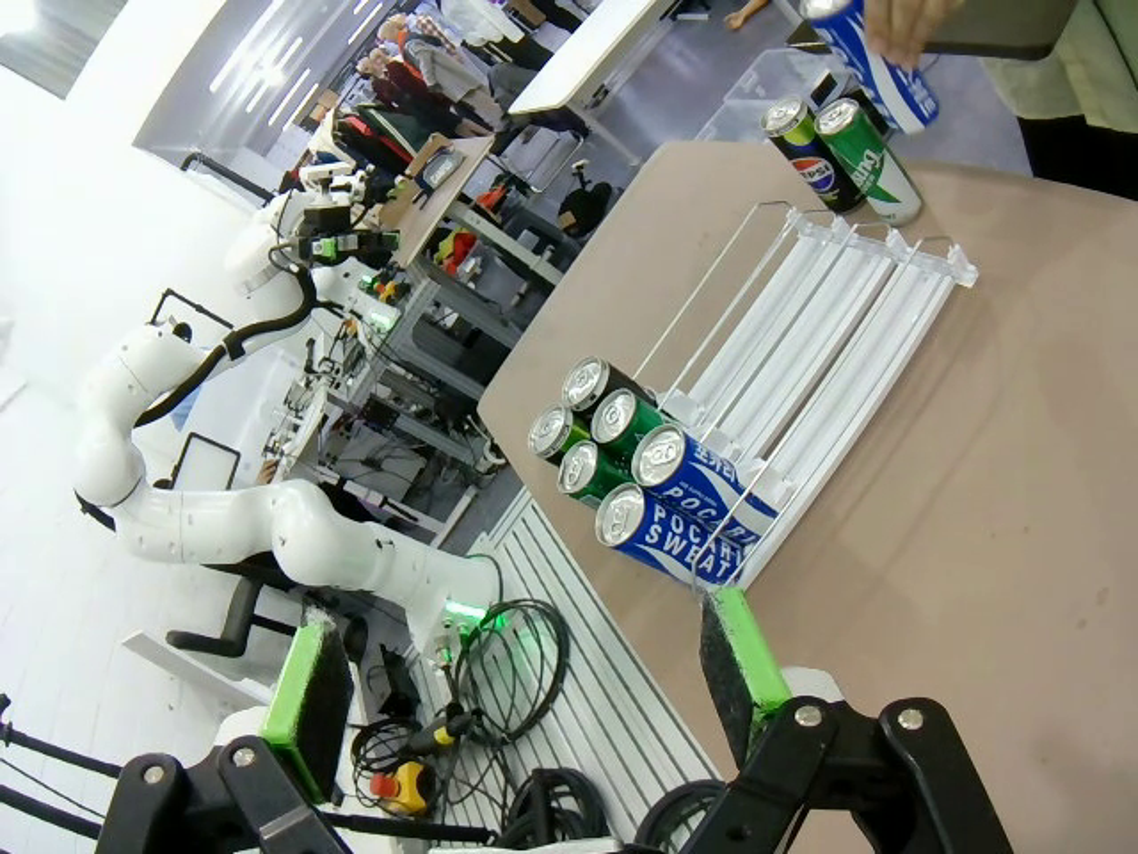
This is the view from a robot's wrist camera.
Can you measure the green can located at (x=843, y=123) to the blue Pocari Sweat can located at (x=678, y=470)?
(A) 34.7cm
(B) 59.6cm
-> A
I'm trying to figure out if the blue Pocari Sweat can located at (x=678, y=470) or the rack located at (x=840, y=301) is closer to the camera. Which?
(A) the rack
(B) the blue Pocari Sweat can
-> B
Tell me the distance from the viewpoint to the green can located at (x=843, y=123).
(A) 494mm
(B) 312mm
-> A
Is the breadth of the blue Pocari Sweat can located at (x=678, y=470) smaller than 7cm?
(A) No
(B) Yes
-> B
